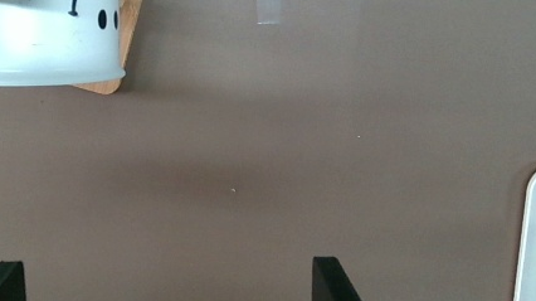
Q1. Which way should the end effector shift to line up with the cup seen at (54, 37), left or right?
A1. left

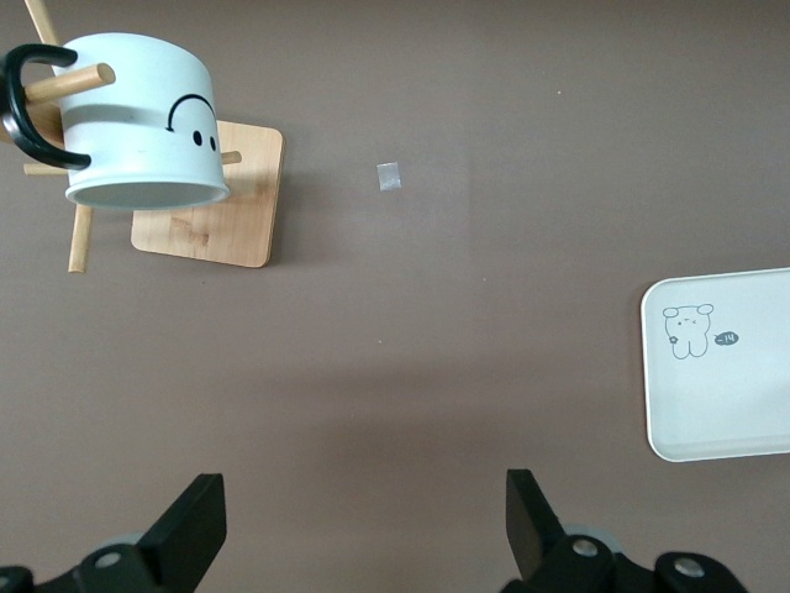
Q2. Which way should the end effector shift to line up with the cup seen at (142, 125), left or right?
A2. left

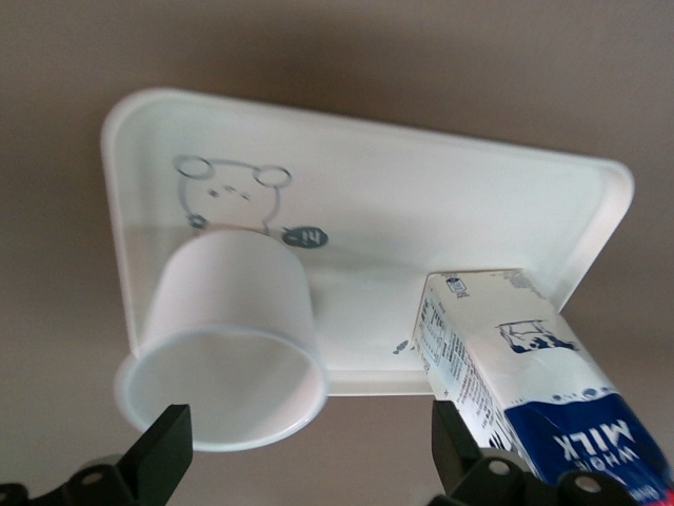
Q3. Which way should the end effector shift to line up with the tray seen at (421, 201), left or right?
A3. right

